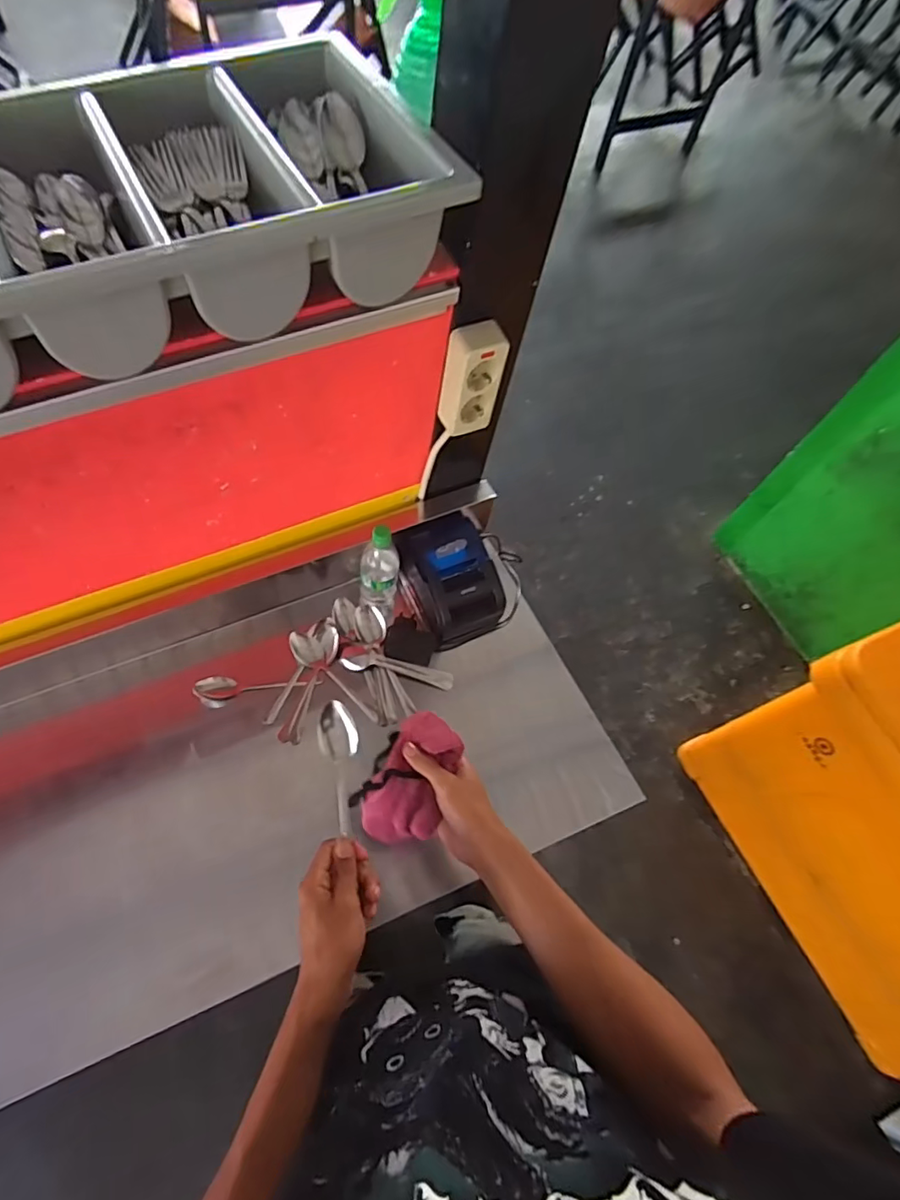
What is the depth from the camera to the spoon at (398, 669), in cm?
81.1
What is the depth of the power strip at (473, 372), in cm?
62.2
